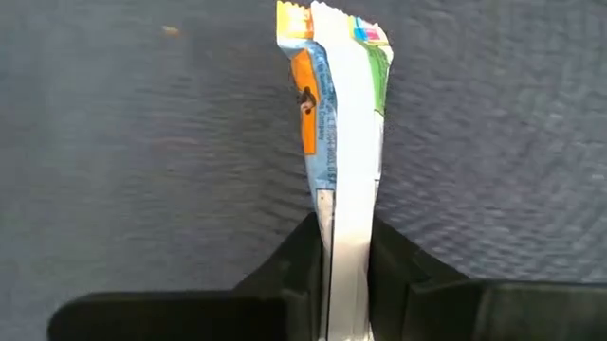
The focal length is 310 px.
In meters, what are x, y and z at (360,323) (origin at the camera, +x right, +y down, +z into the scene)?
(0.015, 0.041, 0.083)

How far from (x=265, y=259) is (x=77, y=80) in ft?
0.361

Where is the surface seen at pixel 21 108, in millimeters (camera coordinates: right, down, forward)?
(-125, -28, 134)

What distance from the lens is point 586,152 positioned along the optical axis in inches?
4.11

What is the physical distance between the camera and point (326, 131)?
84mm

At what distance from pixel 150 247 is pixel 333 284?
86mm

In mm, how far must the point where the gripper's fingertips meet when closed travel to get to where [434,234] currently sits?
37

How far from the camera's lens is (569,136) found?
0.105 meters

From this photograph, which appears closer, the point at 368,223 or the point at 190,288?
the point at 368,223

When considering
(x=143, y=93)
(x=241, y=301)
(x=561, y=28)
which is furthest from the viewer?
(x=143, y=93)

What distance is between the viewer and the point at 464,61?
0.109 metres

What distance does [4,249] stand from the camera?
13.7 cm

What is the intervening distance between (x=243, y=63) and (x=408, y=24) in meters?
0.064

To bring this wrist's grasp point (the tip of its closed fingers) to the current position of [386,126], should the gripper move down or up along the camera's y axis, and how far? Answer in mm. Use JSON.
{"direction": "up", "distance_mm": 35}

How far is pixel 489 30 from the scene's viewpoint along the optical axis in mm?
108

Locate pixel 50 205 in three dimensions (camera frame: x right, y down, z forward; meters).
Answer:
(-0.112, 0.015, 0.134)

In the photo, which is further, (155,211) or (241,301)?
(155,211)

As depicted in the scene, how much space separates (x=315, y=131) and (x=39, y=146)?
0.128m

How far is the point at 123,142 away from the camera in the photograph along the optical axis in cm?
12.8

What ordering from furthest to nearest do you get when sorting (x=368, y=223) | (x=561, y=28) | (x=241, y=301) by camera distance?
(x=561, y=28) > (x=368, y=223) > (x=241, y=301)

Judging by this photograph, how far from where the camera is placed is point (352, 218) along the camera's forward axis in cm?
8.1

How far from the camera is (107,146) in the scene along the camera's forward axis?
0.424 ft

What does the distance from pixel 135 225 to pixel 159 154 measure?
0.032 meters

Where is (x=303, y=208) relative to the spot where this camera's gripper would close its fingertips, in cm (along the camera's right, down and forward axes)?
(-1.1, -0.4, 1.0)

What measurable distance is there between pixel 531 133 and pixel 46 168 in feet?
0.639

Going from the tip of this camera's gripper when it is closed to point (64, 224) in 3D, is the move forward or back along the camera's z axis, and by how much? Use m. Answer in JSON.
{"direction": "forward", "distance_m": 0.024}

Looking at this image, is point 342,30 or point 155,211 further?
point 155,211
